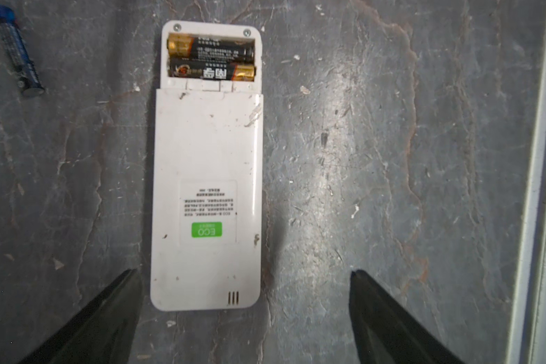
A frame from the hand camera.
Query: Where does the blue battery near (15, 49) sit, left or right, with respect to the gripper?
Result: left
Query: Does the white remote near (205, 174) sit on the left-hand side of the gripper in this picture? Yes or no?
Result: yes
Query: How much more forward travel do the fingers need to be level with the white remote near (205, 174) (cm)? A rough figure will do.
Result: about 4 cm
Query: find the forward offset of the blue battery near (15, 49) from the fingertips along the gripper's pointing direction
(in cm) A rough figure will do.
Result: about 7 cm
